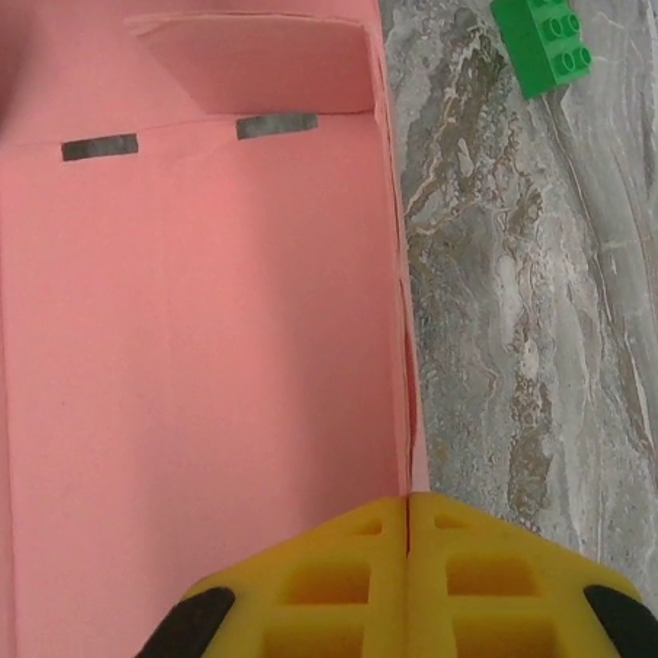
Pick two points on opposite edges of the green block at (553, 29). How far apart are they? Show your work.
Actual size ≈ 3.8 cm
Edge pixels: (507, 47), (579, 19)
Size in pixels = √((579 - 507)² + (47 - 19)²) = 77 px
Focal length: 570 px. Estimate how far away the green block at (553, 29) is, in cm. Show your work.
Distance = focal length × actual size / size in pixels = 570 × 3.8 / 77 = 28.1 cm
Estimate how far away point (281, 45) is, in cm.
12.9
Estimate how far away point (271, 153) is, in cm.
15.8
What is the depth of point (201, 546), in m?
0.15
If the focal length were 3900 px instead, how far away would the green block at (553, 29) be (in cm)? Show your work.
Distance = focal length × actual size / size in pixels = 3900 × 3.8 / 77 = 192.5 cm
